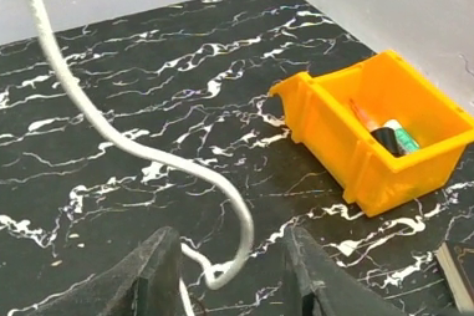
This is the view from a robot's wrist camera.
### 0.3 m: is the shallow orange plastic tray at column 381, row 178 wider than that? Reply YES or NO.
NO

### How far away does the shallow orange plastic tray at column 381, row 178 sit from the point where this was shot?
It's 46 cm away.

